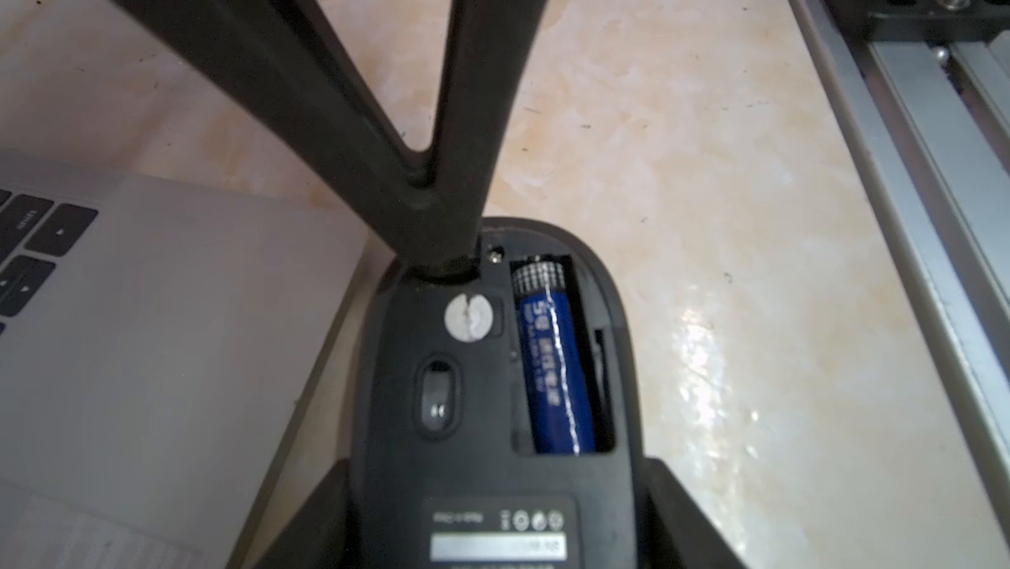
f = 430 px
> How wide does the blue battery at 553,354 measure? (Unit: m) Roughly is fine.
Roughly 0.01 metres.
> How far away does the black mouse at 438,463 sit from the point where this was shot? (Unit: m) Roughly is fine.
About 0.08 metres.
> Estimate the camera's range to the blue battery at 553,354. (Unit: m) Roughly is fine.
The depth is 0.09 metres.
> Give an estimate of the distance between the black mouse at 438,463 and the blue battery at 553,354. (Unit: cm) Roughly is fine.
3 centimetres
